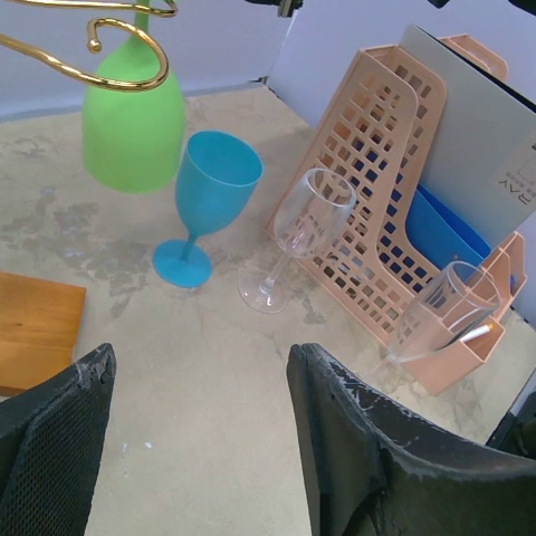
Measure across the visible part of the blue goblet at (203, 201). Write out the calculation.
Real size: about 18.4 cm
Opposite edges: (164, 280), (235, 138)
Apparent size = sqrt((235 - 164)^2 + (280 - 138)^2) = 159 px
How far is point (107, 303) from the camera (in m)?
0.517
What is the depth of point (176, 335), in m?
0.522
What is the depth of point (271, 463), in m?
0.467
